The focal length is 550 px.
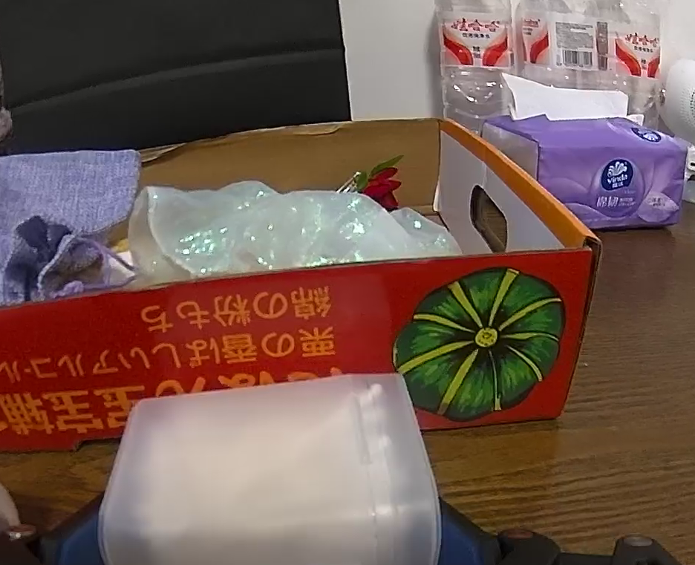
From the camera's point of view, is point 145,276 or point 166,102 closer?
point 145,276

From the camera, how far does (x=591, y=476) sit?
0.171m

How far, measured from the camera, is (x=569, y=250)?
0.534 ft

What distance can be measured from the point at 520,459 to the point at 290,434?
9.7cm

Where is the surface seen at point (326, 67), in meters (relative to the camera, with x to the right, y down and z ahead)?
(-0.010, -0.143, 0.349)

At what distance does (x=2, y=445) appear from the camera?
0.612ft

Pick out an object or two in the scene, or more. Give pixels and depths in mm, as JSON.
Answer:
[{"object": "iridescent crinkled bag", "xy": [271, 229], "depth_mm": 179}, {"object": "frosted white plastic container", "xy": [271, 497], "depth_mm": 109}, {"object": "green pumpkin drawing", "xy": [479, 346], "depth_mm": 176}, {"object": "purple Vinda tissue pack", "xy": [596, 173], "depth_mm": 343}, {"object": "red flower", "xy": [381, 184], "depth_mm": 338}]

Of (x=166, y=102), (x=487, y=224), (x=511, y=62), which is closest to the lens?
(x=487, y=224)

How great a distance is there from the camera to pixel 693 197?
0.440m

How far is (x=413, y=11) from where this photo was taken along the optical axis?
44.5 cm

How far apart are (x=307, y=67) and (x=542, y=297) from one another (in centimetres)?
24.7

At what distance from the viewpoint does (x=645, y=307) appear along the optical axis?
271 mm

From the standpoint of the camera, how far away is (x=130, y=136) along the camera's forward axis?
364 millimetres

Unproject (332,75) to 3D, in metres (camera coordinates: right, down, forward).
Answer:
(-0.007, -0.139, 0.351)

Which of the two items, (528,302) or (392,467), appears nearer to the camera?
(392,467)

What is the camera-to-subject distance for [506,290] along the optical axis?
16.7 cm

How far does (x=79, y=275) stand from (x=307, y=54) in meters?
0.220

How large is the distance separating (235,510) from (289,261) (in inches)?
3.34
